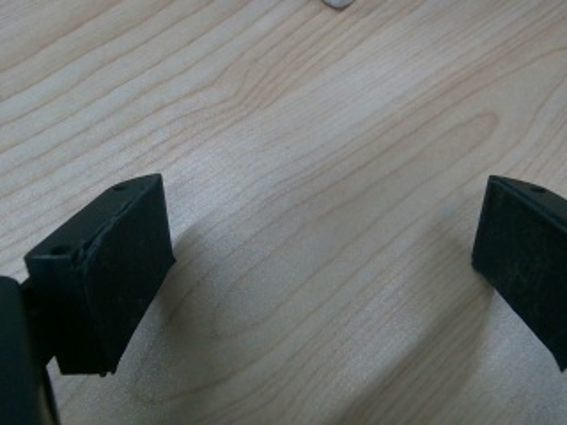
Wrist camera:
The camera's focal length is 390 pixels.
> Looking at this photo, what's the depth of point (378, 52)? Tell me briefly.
Depth: 129 mm.
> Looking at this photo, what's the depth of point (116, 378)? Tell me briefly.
Depth: 91 mm.
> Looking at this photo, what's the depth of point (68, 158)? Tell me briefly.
Depth: 115 mm.
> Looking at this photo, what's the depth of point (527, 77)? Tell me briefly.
Depth: 125 mm.
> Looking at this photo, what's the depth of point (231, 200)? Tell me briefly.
Depth: 109 mm.
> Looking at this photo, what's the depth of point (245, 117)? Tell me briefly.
Depth: 120 mm.
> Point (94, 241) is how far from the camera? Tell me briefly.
I'd say 63 mm.
